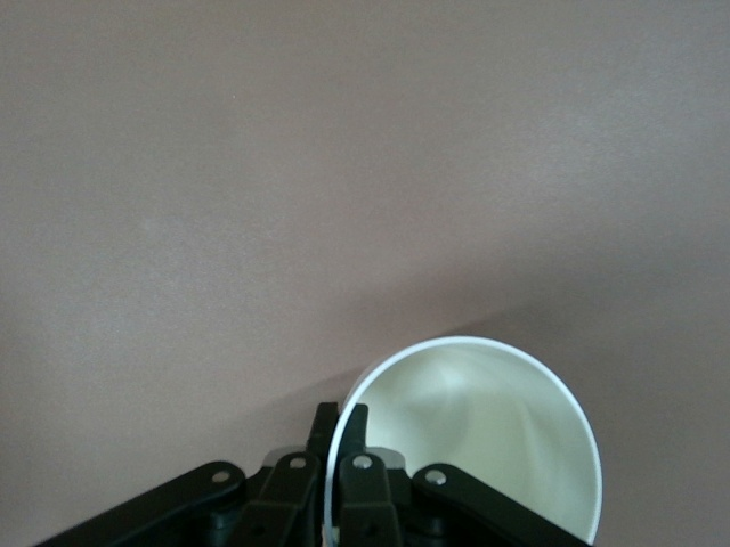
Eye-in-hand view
How far is point (x=580, y=226) from where the picture was taken, in centimeters?
23.2 cm.
Estimate, in the real 3D scene, the distance from point (x=580, y=226) to point (x=545, y=78). Measure in centimeters.
8.1 cm.
What depth does the camera see point (x=624, y=278) at, in centimeters?
23.2 cm.
Any idea how far point (x=366, y=350) is from point (x=624, y=278), in centimeters?
14.1 cm.
Distance of point (x=201, y=362) relative to point (x=597, y=316), in centimeters?
20.8 cm.
i need the depth for point (x=366, y=350)
Measure in centimeters.
22.9 cm.
Camera distance of point (x=597, y=316), in centimeters?
23.1 cm.
